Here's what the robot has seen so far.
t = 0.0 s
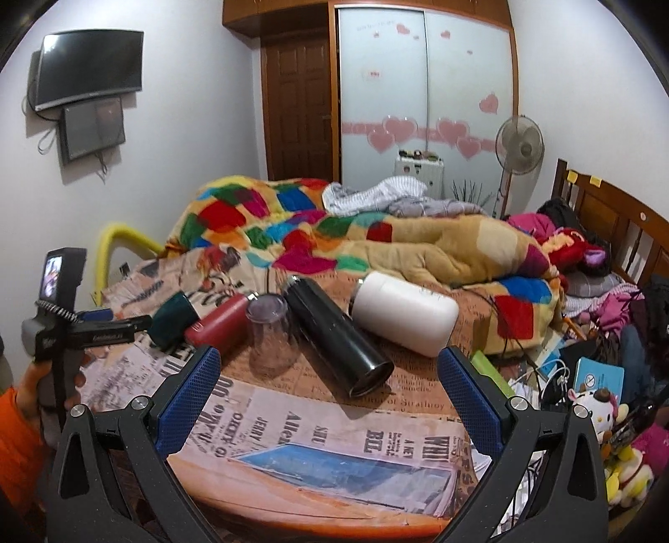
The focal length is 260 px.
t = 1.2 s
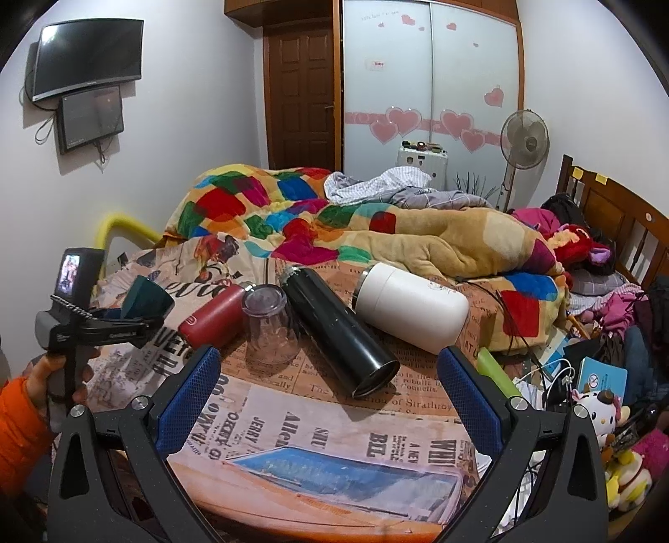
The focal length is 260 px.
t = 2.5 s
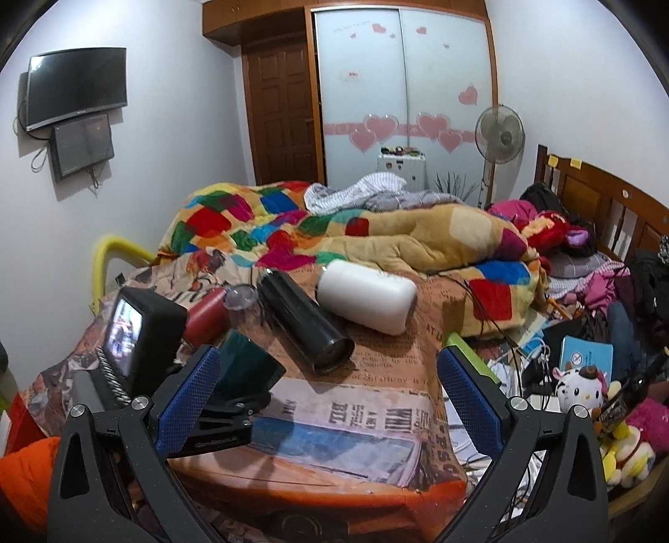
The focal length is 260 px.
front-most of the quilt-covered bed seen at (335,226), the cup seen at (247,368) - The cup.
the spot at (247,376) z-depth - 0.225 m.
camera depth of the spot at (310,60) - 1.542 m.
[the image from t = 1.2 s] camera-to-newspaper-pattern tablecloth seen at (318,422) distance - 0.249 m.
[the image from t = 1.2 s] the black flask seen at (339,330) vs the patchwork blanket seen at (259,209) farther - The patchwork blanket.
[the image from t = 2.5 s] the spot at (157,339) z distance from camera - 0.131 m.
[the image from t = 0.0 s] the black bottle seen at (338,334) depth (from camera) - 0.298 m.
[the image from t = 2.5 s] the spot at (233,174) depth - 2.540 m.
